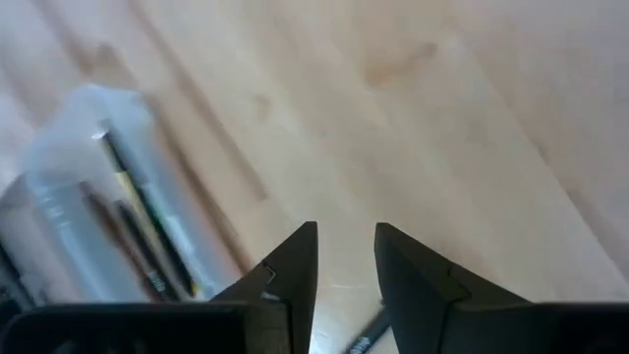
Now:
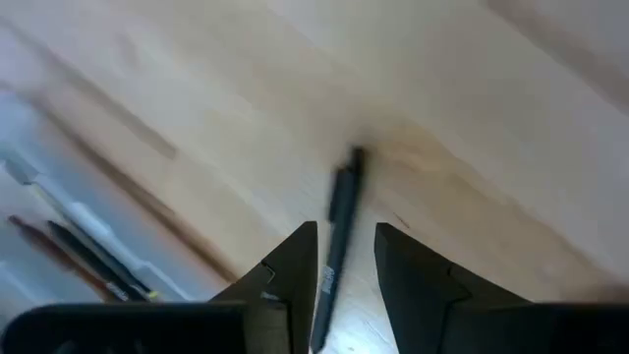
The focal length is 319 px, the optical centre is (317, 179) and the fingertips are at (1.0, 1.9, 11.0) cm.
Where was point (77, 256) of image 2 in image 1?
[128, 237]
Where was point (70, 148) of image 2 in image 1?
[169, 157]
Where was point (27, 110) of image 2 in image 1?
[145, 113]
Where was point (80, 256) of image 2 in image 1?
[131, 238]
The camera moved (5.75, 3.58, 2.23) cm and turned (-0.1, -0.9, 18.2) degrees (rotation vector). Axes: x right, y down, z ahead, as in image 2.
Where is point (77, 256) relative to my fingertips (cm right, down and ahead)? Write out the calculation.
Match in image 1: (128, 237)
Lens distortion: small
Without the rotation = (128, 237) rotated by (0.1, 0.9, -18.2) degrees = (162, 291)
Parallax in x = 162 - 77 = 85 px
Pixels from centre = 162 - 317 = -155 px
Depth = (focal length × move right - pixels from centre × move ahead) / parallax = (319 × 5.75 - (-155) × 2.23) / 85 = (1834.25 - (-345.65)) / 85 = 2179.9 / 85 = 25.6 cm
Right of the camera ≈ -19.5 cm
Down from the camera ≈ 6.2 cm
From the fingertips = (right, down, depth) - fingertips = (-19.5, 6.2, 25.6) - (1.0, 1.9, 11.0) = (-20.5, 4.3, 14.6) cm
Between the fingers? no
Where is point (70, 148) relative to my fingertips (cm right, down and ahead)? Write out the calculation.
Match in image 1: (169, 157)
Lens distortion: small
Without the rotation = (169, 157) rotated by (0.1, 0.9, -18.2) degrees = (175, 203)
Parallax in x = 175 - 70 = 105 px
Pixels from centre = 175 - 317 = -142 px
Depth = (focal length × move right - pixels from centre × move ahead) / parallax = (319 × 5.75 - (-142) × 2.23) / 105 = (1834.25 - (-316.66)) / 105 = 2150.91 / 105 = 20.5 cm
Right of the camera ≈ -16.1 cm
Down from the camera ≈ -2.0 cm
From the fingertips = (right, down, depth) - fingertips = (-16.1, -2.0, 20.5) - (1.0, 1.9, 11.0) = (-17.1, -3.9, 9.5) cm
Between the fingers? no
